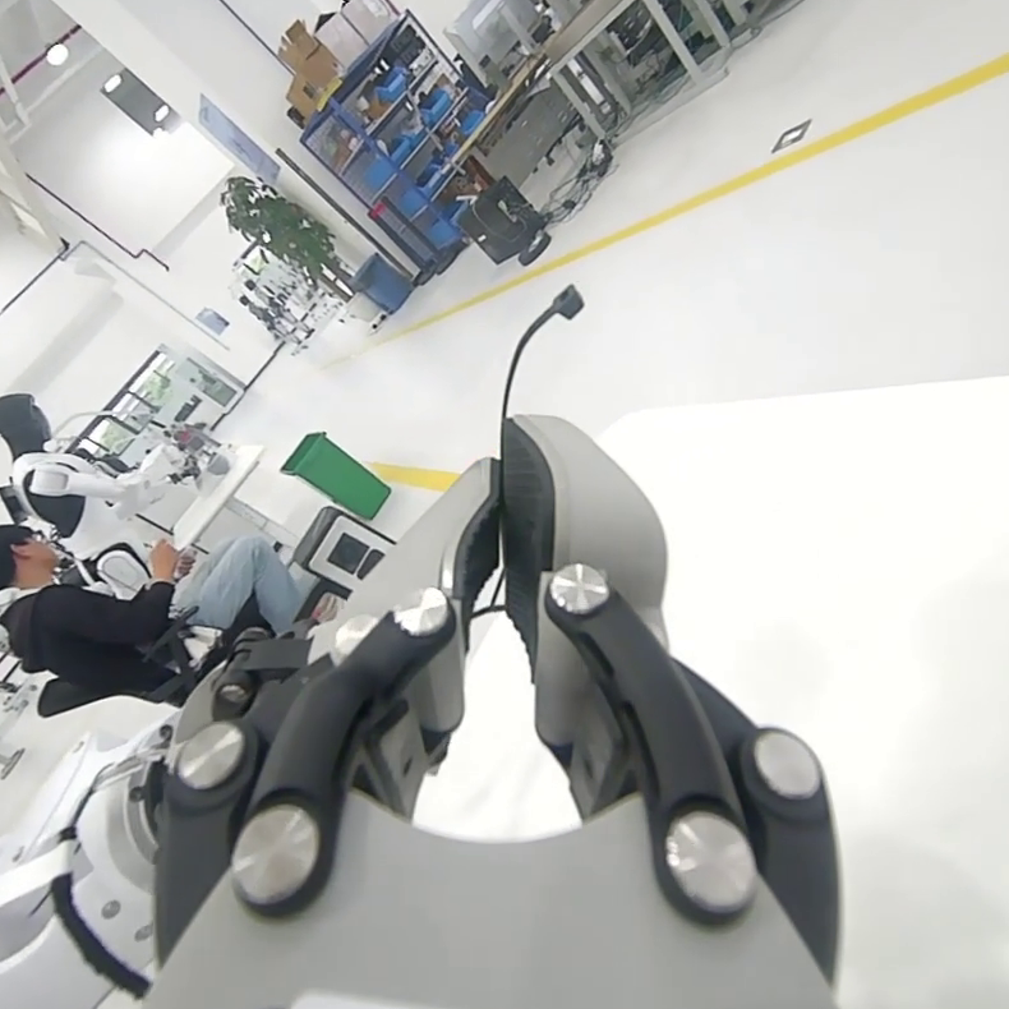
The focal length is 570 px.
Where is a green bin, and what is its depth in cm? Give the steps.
Pixel: (316, 461)
Edge pixels: (295, 448), (386, 500)
Size in pixels = sqrt((386 - 295)^2 + (500 - 448)^2) = 105 px
Real size ≈ 48.0 cm
Distance from the camera = focal length * real size / size in pixels = 570 * 48.0 / 105 = 260.6 cm
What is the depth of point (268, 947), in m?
0.05
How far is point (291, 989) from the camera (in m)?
0.05
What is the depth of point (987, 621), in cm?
26.8
